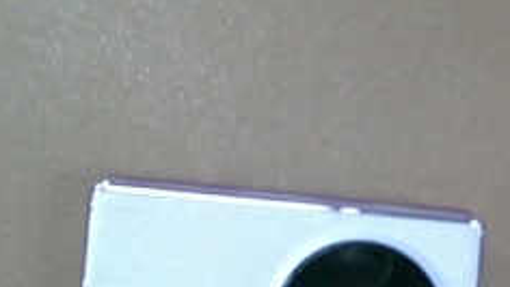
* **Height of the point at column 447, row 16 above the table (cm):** 0
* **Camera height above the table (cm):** 17
